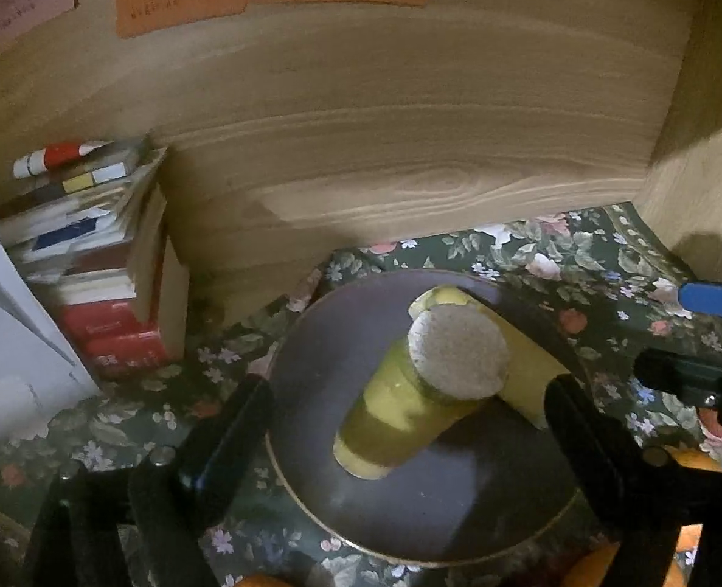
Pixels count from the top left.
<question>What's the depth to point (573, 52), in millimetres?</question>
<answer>Around 229 mm</answer>
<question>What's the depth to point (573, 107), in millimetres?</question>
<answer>Around 270 mm</answer>
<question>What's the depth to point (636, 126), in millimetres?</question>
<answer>Around 293 mm</answer>
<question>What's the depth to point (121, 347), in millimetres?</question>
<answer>Around 204 mm</answer>
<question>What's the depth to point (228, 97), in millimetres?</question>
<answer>Around 213 mm</answer>
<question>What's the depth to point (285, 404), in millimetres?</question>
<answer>Around 200 mm</answer>
